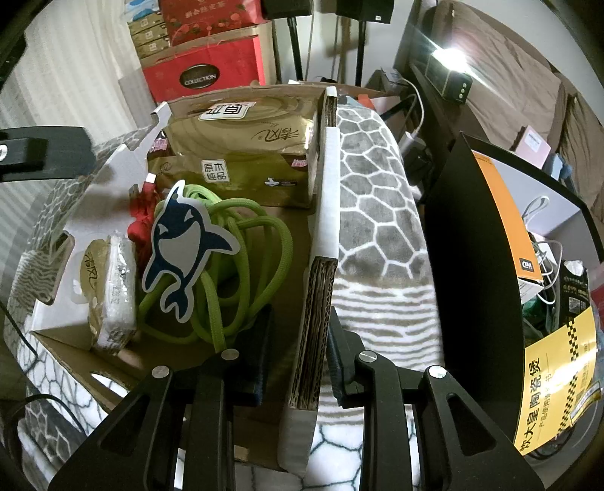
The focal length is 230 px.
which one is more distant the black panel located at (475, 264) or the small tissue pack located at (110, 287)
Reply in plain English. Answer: the black panel
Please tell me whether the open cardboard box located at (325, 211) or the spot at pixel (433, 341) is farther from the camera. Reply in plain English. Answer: The spot at pixel (433, 341), by depth.
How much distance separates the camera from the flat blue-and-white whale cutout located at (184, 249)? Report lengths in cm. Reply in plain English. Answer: Around 10.5 cm.
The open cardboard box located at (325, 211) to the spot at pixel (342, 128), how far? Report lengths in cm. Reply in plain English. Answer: Roughly 18.8 cm in a straight line.
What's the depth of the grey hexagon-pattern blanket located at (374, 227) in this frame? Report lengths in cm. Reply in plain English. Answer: Maybe 16.8 cm.
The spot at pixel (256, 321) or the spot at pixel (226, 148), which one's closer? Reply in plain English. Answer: That would be the spot at pixel (256, 321).
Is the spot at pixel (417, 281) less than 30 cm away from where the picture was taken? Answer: Yes
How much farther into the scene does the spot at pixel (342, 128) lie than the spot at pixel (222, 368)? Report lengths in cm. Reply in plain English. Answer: by 16.3 cm
